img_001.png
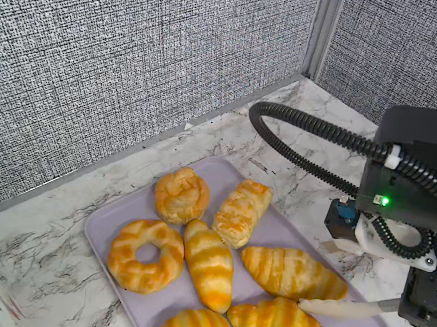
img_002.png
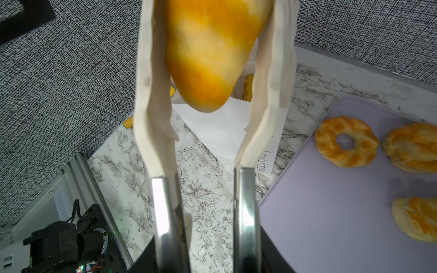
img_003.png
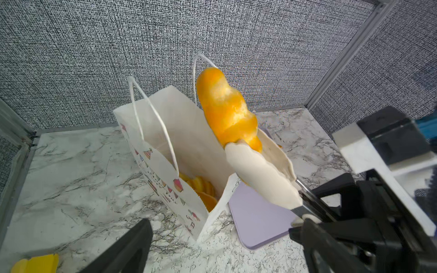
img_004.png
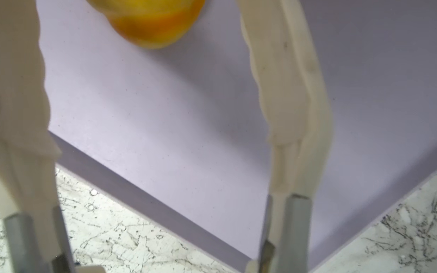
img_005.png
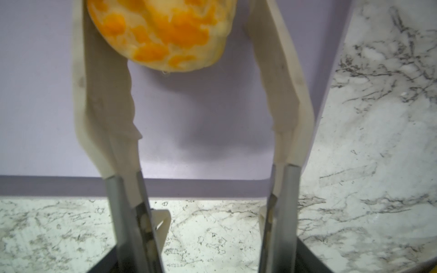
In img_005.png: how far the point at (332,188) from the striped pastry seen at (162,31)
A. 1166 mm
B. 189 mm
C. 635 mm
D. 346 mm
B
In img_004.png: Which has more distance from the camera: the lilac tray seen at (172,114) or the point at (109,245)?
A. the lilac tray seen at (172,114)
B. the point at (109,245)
B
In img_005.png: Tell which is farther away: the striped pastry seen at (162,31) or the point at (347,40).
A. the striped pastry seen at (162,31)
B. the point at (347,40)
B
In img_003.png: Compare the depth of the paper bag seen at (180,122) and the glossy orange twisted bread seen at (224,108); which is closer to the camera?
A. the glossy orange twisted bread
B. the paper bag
A
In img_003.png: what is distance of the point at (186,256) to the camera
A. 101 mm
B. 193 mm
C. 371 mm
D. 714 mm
C
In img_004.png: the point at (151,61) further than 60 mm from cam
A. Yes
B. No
A
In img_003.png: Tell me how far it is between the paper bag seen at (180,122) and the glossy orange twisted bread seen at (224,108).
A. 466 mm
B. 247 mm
B
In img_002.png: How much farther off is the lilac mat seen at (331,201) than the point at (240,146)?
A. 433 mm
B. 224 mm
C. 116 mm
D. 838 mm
B
